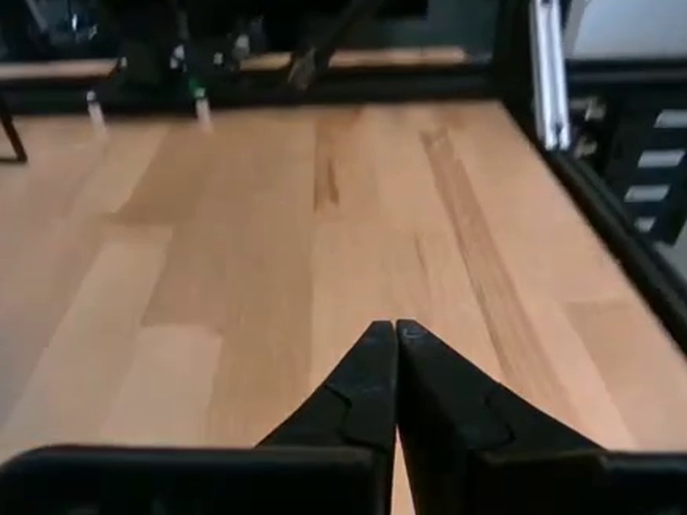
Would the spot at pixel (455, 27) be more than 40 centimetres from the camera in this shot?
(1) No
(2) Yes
2
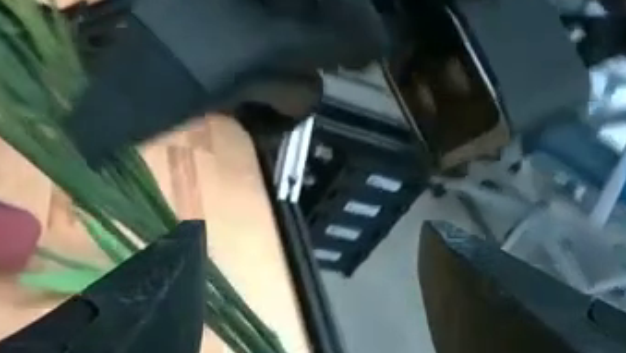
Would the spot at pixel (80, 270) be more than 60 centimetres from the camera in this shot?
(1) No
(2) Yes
1
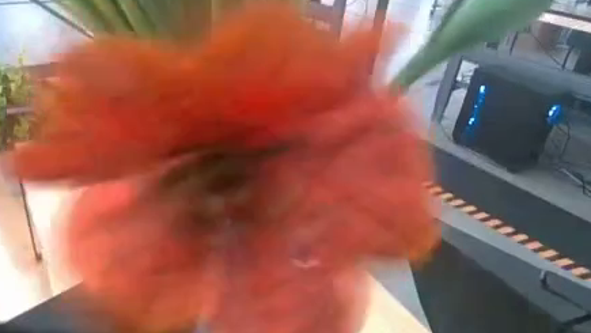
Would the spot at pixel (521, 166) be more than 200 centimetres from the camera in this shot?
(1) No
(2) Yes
2
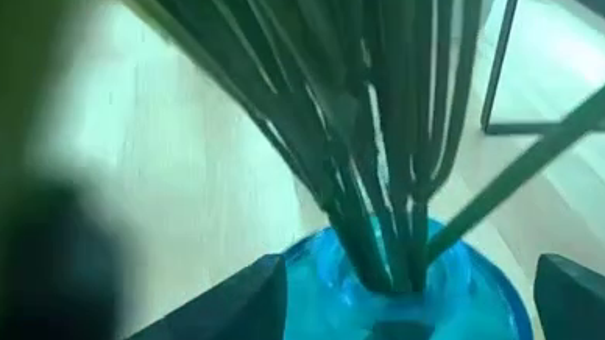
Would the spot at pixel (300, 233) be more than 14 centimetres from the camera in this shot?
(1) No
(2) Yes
2
